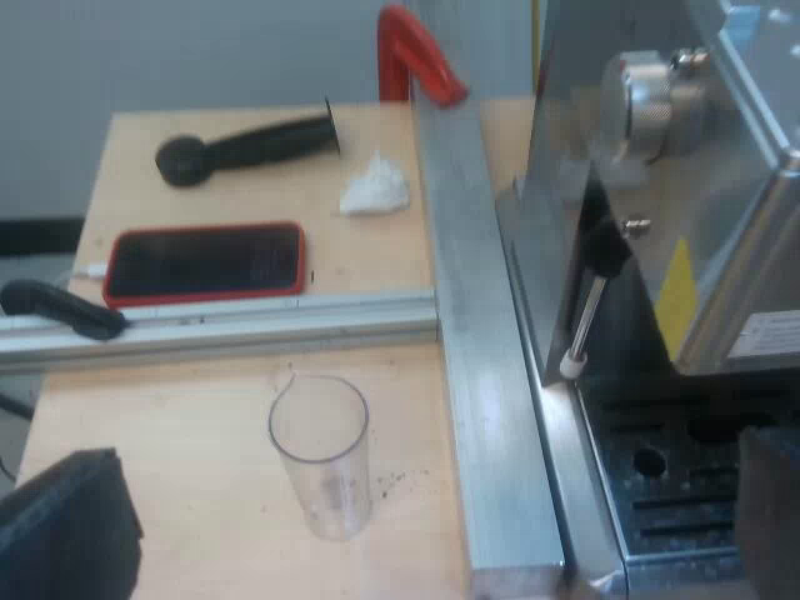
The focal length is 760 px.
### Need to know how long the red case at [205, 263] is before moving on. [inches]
Somewhere around 6.0 inches.

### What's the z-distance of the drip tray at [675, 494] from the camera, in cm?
About 42.5 centimetres.

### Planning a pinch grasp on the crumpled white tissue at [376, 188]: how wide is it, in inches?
Just about 2.0 inches.

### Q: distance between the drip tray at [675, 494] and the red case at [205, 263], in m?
I get 0.371 metres.

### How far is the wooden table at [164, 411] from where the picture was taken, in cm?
Maybe 52.5 centimetres.

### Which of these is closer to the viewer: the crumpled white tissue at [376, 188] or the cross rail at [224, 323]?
Looks like the cross rail.

